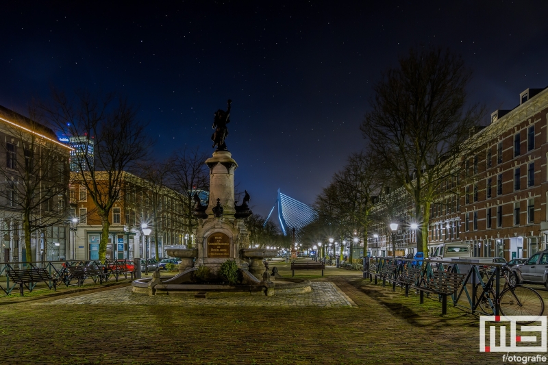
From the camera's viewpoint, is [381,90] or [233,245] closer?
[233,245]

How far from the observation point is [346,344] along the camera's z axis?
867 cm

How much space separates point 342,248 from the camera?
59156 mm

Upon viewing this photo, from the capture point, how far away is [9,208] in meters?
36.9

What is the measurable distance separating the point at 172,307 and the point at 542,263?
17229 mm

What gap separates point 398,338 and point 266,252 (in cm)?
1132

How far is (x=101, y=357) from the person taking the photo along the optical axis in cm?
766

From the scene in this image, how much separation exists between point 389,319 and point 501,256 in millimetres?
37247

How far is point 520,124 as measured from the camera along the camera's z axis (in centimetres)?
3994

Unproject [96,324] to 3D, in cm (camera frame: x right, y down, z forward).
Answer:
(-397, 320, 1086)

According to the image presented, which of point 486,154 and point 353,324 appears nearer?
point 353,324

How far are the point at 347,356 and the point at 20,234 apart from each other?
40628 millimetres

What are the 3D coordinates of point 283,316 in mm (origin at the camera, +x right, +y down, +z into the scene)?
(251, 3370, 12211)

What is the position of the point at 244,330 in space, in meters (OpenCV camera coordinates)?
(-0.62, 3.09, 10.09)

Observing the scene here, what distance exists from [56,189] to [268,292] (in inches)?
1223

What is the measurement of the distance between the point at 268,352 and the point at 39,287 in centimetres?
1678

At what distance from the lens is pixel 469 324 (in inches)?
431

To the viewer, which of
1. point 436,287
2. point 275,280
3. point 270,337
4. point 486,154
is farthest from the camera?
point 486,154

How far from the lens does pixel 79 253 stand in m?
65.2

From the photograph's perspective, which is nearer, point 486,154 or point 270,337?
point 270,337

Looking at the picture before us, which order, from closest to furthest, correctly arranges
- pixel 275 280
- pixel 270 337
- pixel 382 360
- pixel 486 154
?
pixel 382 360 → pixel 270 337 → pixel 275 280 → pixel 486 154

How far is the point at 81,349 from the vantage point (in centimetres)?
827

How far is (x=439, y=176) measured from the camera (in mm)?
30859
